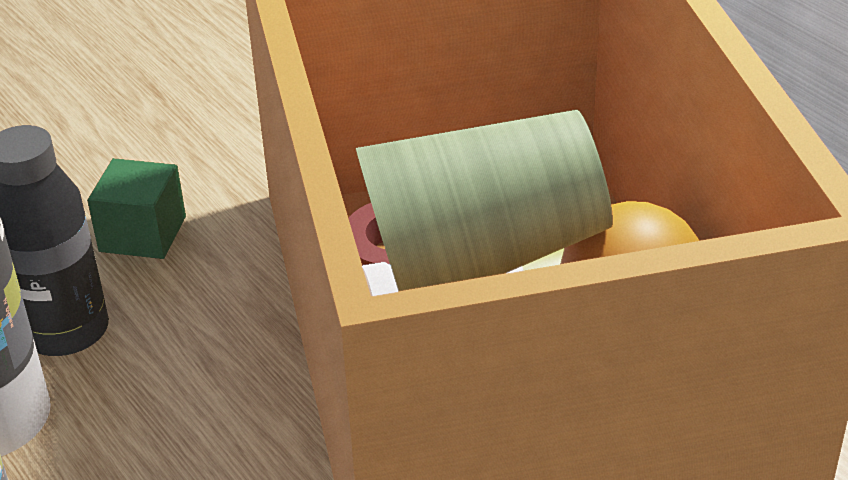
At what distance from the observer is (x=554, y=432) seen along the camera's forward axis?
0.547m

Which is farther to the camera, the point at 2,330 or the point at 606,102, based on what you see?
the point at 606,102

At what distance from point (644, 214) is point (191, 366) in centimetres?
25.5

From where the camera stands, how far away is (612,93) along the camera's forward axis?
782mm

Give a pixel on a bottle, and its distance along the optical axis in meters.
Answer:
(49, 244), 0.685 meters

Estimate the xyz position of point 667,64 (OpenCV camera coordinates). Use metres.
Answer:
(0.115, -0.083, 0.688)

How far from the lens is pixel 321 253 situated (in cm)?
52.3

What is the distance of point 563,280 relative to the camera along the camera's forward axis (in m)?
0.505

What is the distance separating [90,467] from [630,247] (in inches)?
10.79

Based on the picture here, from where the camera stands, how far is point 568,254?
0.597 meters

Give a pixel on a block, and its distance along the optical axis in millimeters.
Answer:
(137, 208), 764 millimeters

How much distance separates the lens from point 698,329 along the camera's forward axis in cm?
52.9

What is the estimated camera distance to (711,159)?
65.0 cm

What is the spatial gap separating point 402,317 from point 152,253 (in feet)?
1.055

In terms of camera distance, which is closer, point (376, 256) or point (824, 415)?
point (824, 415)

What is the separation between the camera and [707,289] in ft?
1.698

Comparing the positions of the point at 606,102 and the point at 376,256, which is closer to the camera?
the point at 376,256

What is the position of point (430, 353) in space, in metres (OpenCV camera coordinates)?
(0.002, 0.040, 0.507)

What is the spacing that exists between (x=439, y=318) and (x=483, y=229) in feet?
0.203
